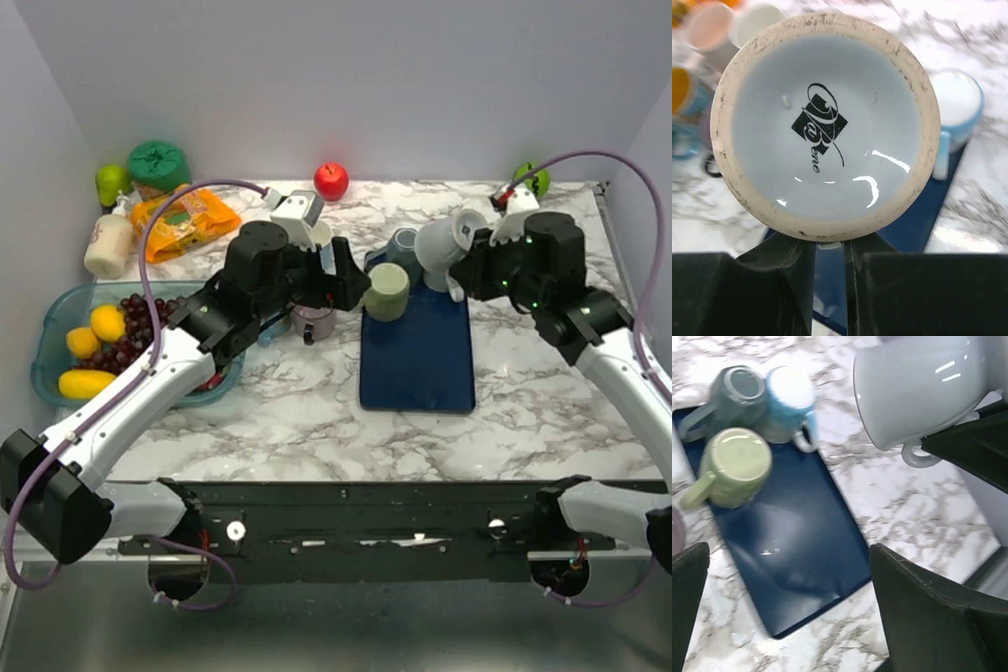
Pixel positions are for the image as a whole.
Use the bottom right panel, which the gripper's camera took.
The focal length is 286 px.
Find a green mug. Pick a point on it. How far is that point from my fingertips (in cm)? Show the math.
Where the fingertips would meet: pixel (788, 549), depth ≈ 14.9 cm
Green mug: pixel (739, 467), depth ≈ 34.4 cm
Forward = object depth - fingertip depth = 34.4 - 14.9 = 19.5 cm
Right of the fingertips ≈ -6.8 cm
Down from the fingertips ≈ -7.5 cm
Total distance = √(forward² + right² + down²) = √(19.5² + (-6.8)² + (-7.5)²) = 22.0 cm
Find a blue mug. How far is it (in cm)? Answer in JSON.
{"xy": [788, 398], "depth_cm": 40.4}
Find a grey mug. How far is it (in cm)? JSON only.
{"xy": [736, 398], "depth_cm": 34.4}
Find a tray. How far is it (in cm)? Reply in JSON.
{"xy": [791, 547], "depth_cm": 43.7}
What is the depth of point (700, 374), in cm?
46.0
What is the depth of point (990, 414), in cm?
20.8
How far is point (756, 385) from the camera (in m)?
0.360
